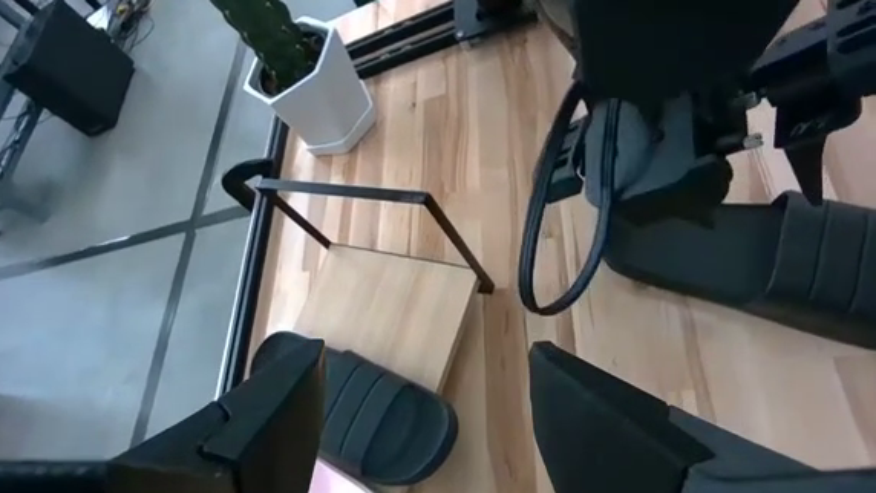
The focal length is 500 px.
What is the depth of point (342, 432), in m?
0.432
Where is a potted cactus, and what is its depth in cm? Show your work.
Location: (302, 78)
Edge pixels: (249, 91), (341, 43)
Span in pixels = √((341 − 249)² + (91 − 43)²) = 104 px
True span ≈ 13.8 cm
Depth = focal length × true span / span in pixels = 500 × 13.8 / 104 = 66.3 cm
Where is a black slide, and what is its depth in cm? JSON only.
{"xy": [778, 262], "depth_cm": 36.7}
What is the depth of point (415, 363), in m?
0.493
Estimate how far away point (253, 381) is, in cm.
8.3
